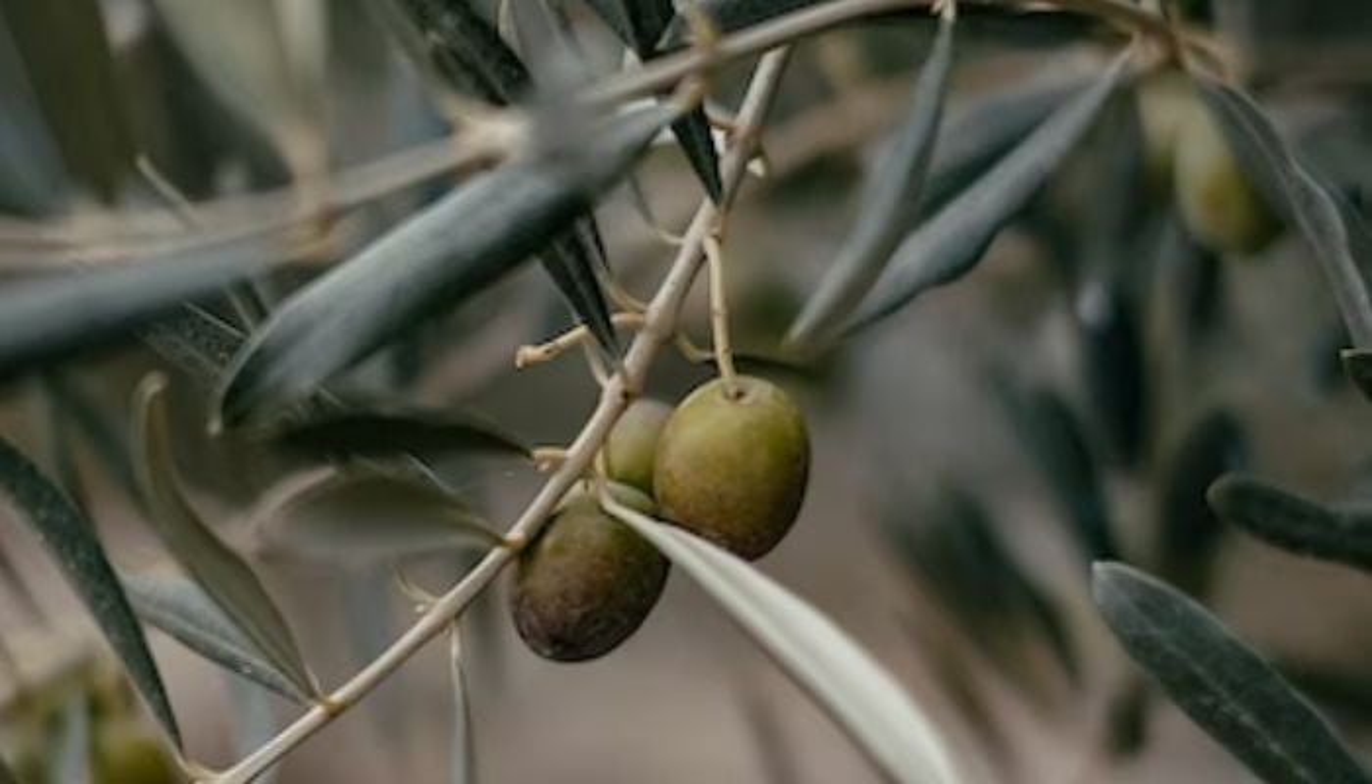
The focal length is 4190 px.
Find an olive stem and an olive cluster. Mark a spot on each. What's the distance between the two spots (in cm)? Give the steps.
Olive stem: at (720, 318), depth ≈ 46.0 cm
Olive cluster: at (667, 479), depth ≈ 44.8 cm
Offset across the image ≈ 1.8 cm
Depth offset = 46.0 − 44.8 = 1.2 cm
Distance = √(offset across the image² + depth offset²) = √(1.8² + 1.2²) = 2.2 cm
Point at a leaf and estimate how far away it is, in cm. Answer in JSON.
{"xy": [428, 267], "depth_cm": 40.4}
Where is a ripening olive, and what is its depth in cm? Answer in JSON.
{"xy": [734, 465], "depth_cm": 44.5}
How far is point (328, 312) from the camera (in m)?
0.400
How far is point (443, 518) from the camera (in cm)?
41.9
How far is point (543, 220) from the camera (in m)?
0.405
